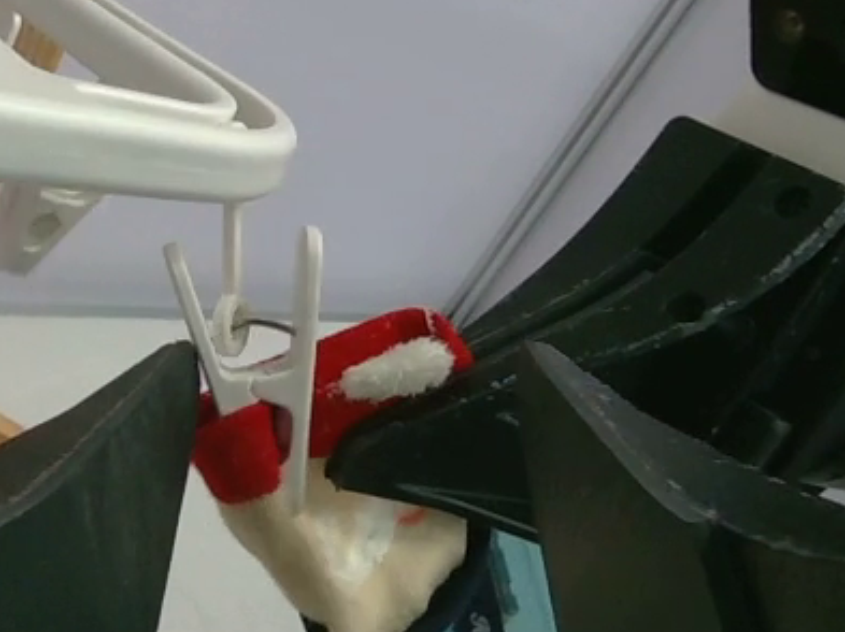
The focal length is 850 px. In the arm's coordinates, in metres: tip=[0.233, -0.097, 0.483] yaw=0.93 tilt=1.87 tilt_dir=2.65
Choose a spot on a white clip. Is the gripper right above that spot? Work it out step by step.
White clip: at (280, 381)
Where the gripper would land: (296, 451)
Offset right in the picture ≈ -0.009 m
Offset up in the picture ≈ 0.003 m
Picture right, in the arm's axes = (cos(yaw), sin(yaw)) = (cos(0.93), sin(0.93)) = (0.598, 0.802)
Picture up, in the arm's axes = (-sin(yaw), cos(yaw)) = (-0.802, 0.598)
Move = offset right × picture right + offset up × picture up = -0.009 × (0.598, 0.802) + 0.003 × (-0.802, 0.598) = (-0.008, -0.005) m
New position = tip + move = (0.233, -0.097) + (-0.008, -0.005) = (0.225, -0.102) m
Length of the move = √((-0.008)² + (-0.005)²) = 0.009 m
Lined up (within 0.02 m)? 0.009 < 0.02, so yes
